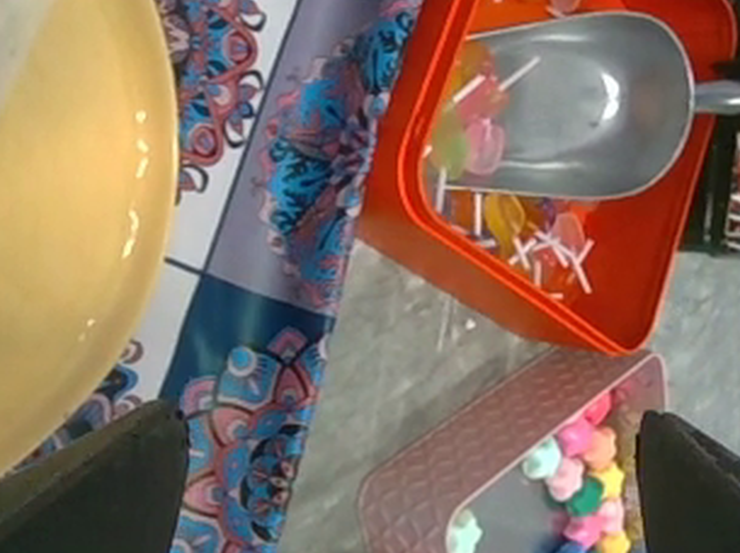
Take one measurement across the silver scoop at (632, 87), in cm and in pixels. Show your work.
True size ≈ 7.9 cm
Edge pixels: (623, 196), (639, 12)
Size in the image = √((639 − 623)² + (196 − 12)²) = 185 px
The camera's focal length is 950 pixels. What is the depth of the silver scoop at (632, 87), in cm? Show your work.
Depth = focal length × true size / size in the image = 950 × 7.9 / 185 = 40.6 cm
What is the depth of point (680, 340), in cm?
59.6
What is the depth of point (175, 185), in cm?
29.6
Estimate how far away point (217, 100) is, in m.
0.317
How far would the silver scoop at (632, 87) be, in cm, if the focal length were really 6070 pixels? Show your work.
Depth = focal length × true size / size in the image = 6070 × 7.9 / 185 = 259.2 cm
